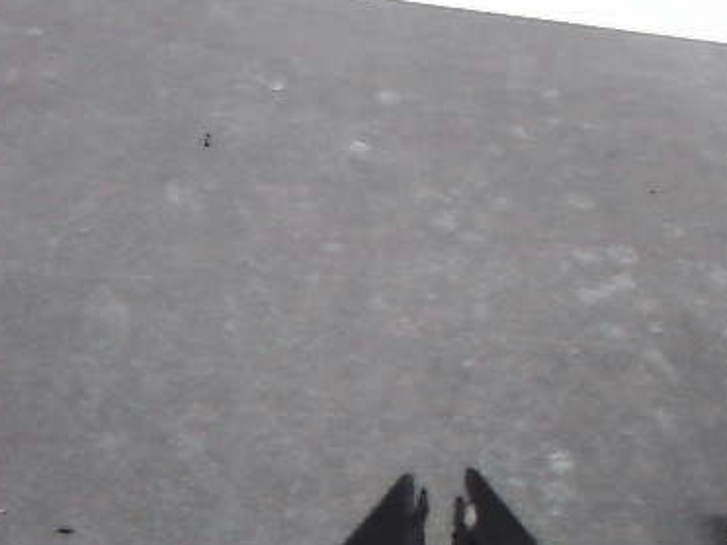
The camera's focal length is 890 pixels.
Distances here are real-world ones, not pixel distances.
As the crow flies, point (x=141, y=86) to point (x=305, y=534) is 33 centimeters.
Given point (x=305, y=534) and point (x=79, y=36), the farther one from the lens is point (x=79, y=36).
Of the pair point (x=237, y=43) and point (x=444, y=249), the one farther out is point (x=237, y=43).
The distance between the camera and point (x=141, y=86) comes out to 51 centimeters.
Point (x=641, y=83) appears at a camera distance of 63 centimeters.
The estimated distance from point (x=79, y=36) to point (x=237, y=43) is 9 centimeters.
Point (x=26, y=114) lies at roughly 46 centimeters from the camera.
